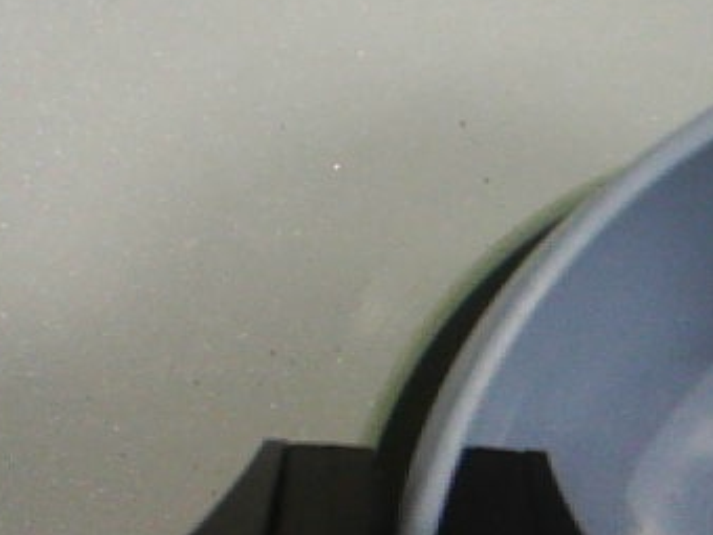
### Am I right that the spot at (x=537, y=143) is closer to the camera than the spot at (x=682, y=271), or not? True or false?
False.

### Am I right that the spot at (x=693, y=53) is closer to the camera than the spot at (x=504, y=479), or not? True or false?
False.

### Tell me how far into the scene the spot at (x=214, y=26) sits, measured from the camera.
205 mm.

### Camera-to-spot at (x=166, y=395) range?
203 mm.

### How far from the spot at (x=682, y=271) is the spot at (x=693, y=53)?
76 mm.

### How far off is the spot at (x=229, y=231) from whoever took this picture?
204 mm.

